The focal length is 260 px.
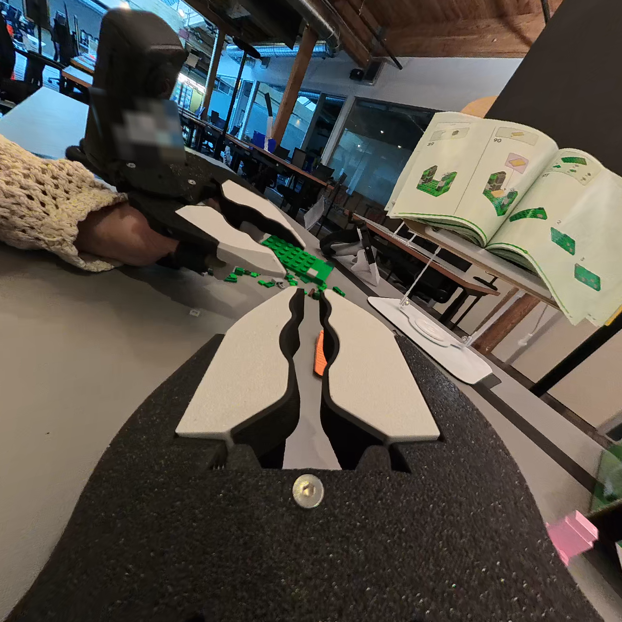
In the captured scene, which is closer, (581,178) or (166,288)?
(166,288)

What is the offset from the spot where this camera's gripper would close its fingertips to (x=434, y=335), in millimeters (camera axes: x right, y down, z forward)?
(223, 54, 330)

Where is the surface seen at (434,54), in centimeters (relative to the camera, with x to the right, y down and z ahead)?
(186.9, -387.7, 394.6)

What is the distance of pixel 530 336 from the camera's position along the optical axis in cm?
286.2

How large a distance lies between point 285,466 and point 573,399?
397.9 cm

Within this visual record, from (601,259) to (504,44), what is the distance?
484.0cm

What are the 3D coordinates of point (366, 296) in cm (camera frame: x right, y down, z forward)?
(11.2, -2.9, 52.5)

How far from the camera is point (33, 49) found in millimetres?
2900

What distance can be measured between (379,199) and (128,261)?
17.378 feet

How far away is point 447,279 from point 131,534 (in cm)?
192.8

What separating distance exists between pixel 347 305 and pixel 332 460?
127 millimetres

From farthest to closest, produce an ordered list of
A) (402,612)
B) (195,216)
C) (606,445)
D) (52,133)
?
(606,445) > (52,133) > (195,216) > (402,612)

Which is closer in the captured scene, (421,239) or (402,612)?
(402,612)

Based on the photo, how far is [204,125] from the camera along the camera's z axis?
466.5 cm

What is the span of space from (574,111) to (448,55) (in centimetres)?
509.9

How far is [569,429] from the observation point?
0.415 metres

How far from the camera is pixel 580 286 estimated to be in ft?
1.154

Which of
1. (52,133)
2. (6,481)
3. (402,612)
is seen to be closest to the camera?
(402,612)

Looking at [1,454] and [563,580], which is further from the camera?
[1,454]

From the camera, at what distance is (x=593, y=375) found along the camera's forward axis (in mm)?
2701

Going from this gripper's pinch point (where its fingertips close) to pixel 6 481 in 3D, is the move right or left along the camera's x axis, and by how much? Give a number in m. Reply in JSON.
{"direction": "left", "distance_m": 0.125}

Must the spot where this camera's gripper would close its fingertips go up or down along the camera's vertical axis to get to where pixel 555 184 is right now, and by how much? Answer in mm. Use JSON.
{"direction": "up", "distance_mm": 164}

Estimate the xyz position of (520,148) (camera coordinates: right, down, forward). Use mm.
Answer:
(300, -233, 373)

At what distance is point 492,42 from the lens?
3372 mm

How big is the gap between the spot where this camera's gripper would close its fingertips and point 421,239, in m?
3.139

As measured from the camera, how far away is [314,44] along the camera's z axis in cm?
436.2

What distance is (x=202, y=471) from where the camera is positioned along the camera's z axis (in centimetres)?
5.6
